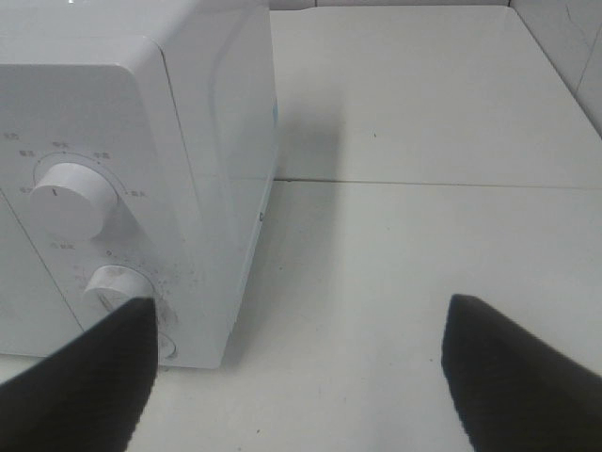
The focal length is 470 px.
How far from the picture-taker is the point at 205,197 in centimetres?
29.4

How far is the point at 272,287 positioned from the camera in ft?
1.40

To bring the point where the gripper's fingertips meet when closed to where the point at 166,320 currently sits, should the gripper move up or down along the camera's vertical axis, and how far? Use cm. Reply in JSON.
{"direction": "down", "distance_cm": 4.3}

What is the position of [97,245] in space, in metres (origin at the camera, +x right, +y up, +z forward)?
(-0.116, -0.021, 0.269)

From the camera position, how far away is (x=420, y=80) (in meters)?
0.73

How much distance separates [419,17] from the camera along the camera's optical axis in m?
0.95

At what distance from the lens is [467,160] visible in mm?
566

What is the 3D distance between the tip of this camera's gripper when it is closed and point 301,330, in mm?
278

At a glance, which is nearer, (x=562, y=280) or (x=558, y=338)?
(x=558, y=338)

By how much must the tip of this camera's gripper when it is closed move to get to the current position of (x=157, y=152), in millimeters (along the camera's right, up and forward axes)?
(-68, 58, 104)

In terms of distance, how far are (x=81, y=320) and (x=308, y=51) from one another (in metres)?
0.65

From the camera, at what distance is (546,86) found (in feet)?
2.32

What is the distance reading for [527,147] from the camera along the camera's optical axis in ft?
1.91

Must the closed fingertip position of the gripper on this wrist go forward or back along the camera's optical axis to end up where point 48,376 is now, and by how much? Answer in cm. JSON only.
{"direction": "back", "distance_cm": 4.0}

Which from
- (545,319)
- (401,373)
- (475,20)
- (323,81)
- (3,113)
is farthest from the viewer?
(475,20)

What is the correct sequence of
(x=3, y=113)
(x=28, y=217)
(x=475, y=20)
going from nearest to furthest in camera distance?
(x=3, y=113)
(x=28, y=217)
(x=475, y=20)

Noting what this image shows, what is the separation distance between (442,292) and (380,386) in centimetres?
11.0

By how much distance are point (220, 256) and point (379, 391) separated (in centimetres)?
15.2

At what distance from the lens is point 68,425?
0.246ft

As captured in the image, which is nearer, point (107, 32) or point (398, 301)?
point (107, 32)

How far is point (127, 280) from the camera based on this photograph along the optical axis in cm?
27.4

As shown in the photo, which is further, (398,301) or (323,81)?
(323,81)

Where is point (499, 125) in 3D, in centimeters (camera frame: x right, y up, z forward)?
(26.2, 10.8, 62.2)

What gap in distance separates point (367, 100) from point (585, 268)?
0.37 meters

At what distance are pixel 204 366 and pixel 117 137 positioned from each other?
0.639ft

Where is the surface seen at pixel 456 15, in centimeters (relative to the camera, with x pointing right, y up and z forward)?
(31.4, 38.7, 95.5)

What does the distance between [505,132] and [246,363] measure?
448mm
